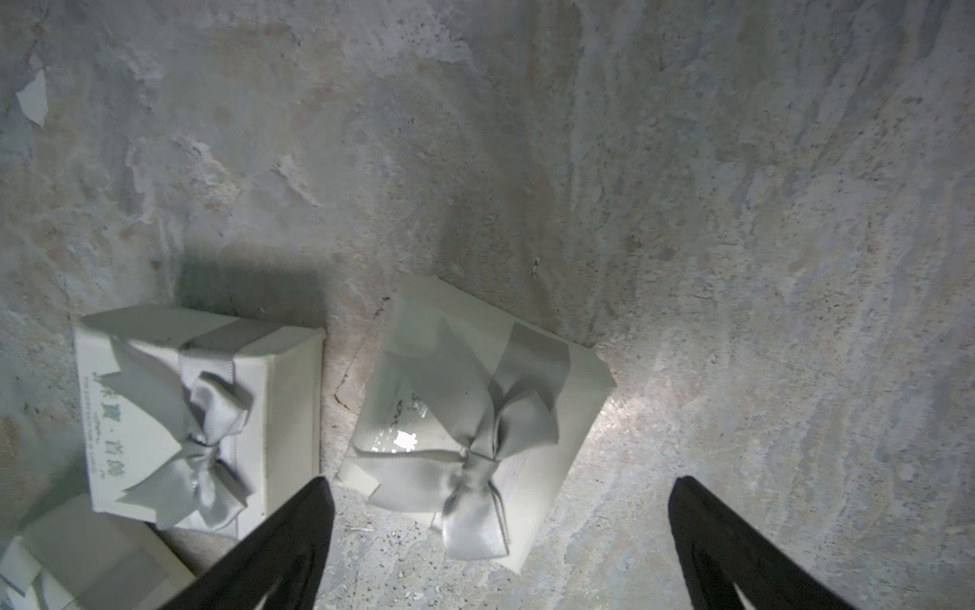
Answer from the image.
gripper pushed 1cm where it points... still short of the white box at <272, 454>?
yes
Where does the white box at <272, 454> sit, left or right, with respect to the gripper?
left
